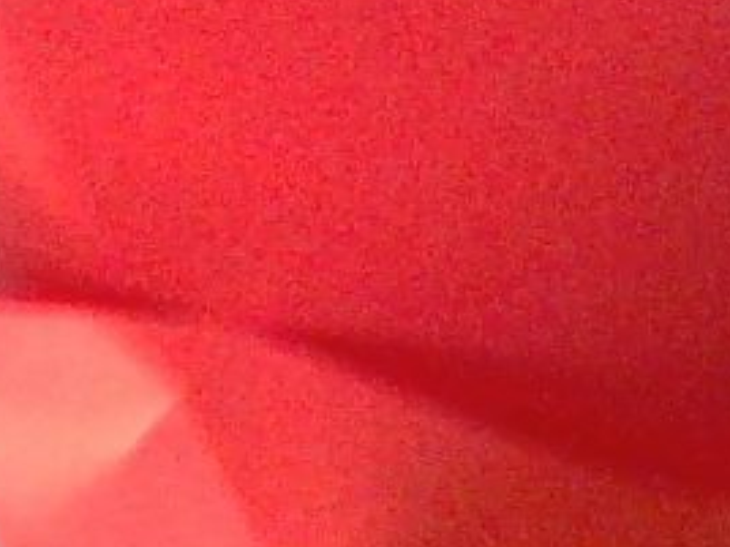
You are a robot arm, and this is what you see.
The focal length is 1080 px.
Prompt: So how far away from us is pixel (306, 12) in this picture?
Response: ~83 mm.

Prompt: Depth comparison between pixel (55, 472) and pixel (276, 167): which is farther?
Response: Pixel (55, 472).

Prompt: How far from the camera would you say pixel (170, 477) is?
Response: ~101 mm.

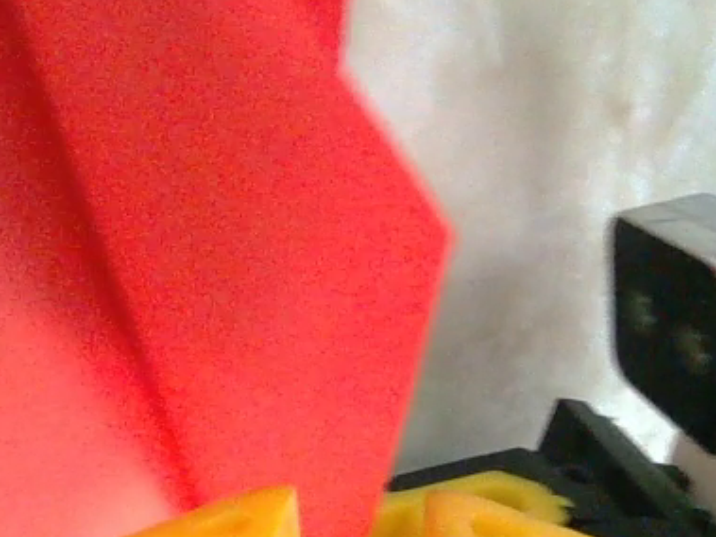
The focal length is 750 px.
Prompt: So how far away from us is pixel (344, 424) in this picture?
Response: ~126 mm.

Prompt: Depth comparison between pixel (463, 46) and pixel (356, 502): which is farther?
Response: Pixel (463, 46).

Prompt: How far from the camera would you say pixel (426, 72) is?
Response: ~156 mm.

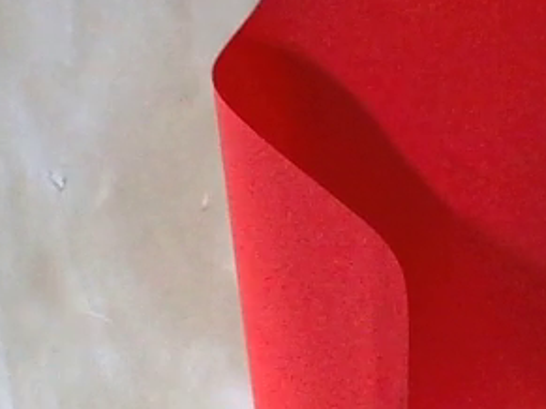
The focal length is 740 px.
Prompt: So how far away from us is pixel (100, 263) in this picture?
Response: ~161 mm.

Prompt: Depth comparison between pixel (190, 237) and pixel (301, 49): which is farther?
Response: Pixel (190, 237).

Prompt: How far from the camera would you say pixel (445, 12) is?
Response: ~100 mm.

